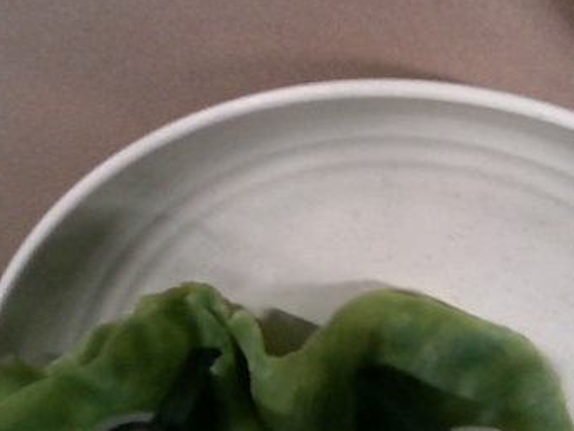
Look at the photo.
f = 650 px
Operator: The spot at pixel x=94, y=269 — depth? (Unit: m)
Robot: 0.153 meters
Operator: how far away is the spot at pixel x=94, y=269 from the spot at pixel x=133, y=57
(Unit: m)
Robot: 0.049 meters
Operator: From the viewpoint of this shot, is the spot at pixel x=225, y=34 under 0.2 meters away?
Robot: yes
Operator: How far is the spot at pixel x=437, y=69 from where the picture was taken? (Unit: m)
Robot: 0.128 meters
